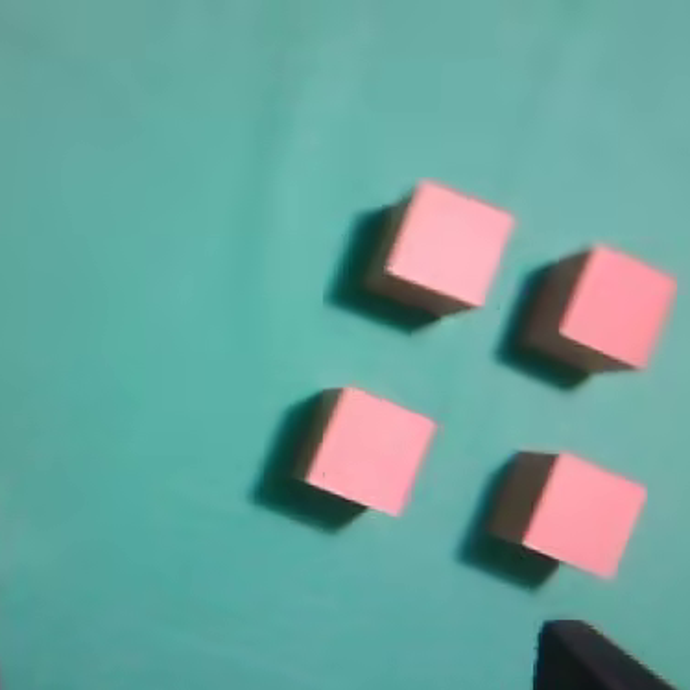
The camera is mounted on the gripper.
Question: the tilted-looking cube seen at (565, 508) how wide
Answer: From the image, the width of the tilted-looking cube seen at (565, 508) is estimated at 1.6 in.

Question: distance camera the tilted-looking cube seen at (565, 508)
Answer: The tilted-looking cube seen at (565, 508) sits 10.7 in from the camera.

